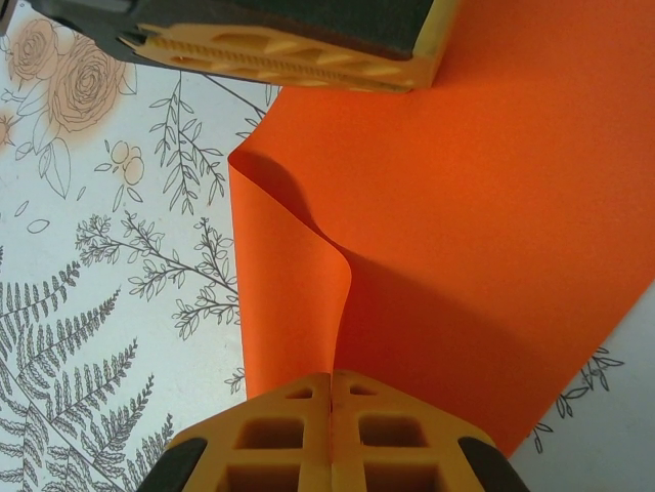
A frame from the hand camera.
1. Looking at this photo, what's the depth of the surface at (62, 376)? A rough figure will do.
13 centimetres
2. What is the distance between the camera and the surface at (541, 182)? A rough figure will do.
8 centimetres
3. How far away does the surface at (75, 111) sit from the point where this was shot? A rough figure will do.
15 centimetres
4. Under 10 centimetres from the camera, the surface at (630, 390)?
yes
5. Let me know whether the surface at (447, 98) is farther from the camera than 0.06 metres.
yes
